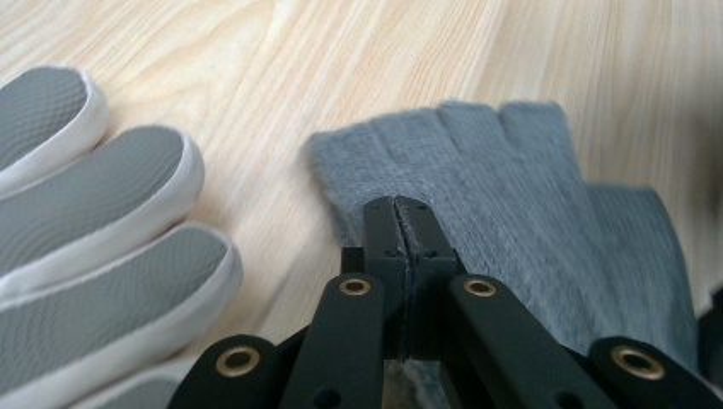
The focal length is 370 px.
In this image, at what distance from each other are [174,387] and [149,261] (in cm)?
3.0

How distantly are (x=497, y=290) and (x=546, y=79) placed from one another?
0.469 ft

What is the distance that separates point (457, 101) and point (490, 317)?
0.117m

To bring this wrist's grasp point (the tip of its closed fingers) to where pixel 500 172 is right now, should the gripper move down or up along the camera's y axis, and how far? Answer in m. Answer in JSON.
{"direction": "up", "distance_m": 0.019}

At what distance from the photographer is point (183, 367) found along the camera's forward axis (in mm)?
84

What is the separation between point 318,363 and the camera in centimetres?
5.3

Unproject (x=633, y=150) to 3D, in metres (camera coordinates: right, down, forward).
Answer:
(0.120, -0.024, 0.162)

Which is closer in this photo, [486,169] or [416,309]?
[416,309]

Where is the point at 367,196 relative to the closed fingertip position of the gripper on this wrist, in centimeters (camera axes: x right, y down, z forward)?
(-0.8, -1.0, 0.4)

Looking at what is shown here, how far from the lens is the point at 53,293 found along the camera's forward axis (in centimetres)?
8.3

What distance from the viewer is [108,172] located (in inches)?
3.68

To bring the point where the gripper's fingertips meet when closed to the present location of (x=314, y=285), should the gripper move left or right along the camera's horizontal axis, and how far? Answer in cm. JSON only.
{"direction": "left", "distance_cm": 2.5}

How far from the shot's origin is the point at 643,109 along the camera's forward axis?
0.571ft

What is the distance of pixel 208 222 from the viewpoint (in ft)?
0.404

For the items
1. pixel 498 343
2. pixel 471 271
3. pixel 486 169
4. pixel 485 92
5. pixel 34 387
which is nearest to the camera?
pixel 498 343

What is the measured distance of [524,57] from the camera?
179mm

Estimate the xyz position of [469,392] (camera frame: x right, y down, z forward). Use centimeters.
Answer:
(1.9, 3.3, 6.5)

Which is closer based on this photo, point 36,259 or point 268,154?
point 36,259

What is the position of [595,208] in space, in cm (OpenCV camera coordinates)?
(8.4, 0.1, 13.2)

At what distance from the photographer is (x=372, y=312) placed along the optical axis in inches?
2.52

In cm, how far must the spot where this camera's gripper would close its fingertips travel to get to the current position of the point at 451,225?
1.8

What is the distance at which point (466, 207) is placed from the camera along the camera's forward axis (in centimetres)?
12.2

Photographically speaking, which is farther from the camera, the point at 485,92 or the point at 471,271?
the point at 485,92

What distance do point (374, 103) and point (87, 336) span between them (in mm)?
122

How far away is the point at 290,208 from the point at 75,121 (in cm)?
6.6

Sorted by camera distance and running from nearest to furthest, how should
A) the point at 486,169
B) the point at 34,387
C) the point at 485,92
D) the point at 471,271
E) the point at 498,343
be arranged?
the point at 498,343
the point at 34,387
the point at 471,271
the point at 486,169
the point at 485,92

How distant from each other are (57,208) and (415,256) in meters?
0.086
